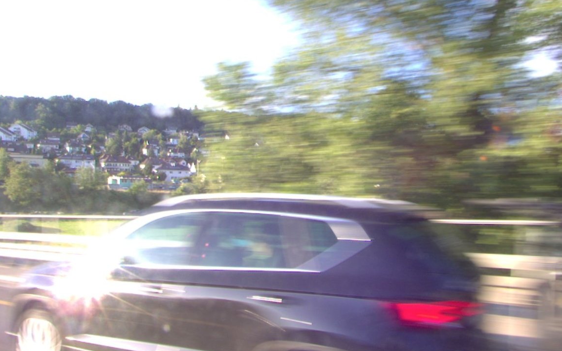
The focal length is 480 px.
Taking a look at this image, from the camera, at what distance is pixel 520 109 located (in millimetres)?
17516

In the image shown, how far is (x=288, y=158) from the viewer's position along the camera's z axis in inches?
751

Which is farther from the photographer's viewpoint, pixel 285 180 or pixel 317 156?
pixel 285 180

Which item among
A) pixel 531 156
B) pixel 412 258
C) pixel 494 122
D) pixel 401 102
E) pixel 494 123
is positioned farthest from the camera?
pixel 401 102

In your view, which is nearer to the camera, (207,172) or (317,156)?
(317,156)

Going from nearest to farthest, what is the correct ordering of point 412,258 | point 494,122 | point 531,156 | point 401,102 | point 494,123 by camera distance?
point 412,258 < point 531,156 < point 494,123 < point 494,122 < point 401,102

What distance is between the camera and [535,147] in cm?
1599

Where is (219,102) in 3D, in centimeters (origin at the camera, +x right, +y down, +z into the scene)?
(-226, -261, 1798)

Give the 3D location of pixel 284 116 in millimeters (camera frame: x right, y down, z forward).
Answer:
(157, -2355, 20078)

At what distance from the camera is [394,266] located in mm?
2496

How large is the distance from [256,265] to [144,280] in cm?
94

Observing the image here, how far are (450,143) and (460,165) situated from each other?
1.86 meters

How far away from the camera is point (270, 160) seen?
19.1 meters

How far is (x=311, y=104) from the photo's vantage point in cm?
2253

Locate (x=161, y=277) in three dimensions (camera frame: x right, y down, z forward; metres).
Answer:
(-0.84, 0.69, 3.33)

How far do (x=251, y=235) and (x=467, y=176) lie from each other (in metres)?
15.5

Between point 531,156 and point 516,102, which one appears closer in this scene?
point 531,156

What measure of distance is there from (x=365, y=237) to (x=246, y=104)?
52.0 feet

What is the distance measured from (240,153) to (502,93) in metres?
10.2

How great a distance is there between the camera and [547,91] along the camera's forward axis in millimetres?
16080

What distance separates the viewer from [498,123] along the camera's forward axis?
63.8 feet

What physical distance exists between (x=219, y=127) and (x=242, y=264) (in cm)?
1632

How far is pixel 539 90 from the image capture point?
16.9 metres
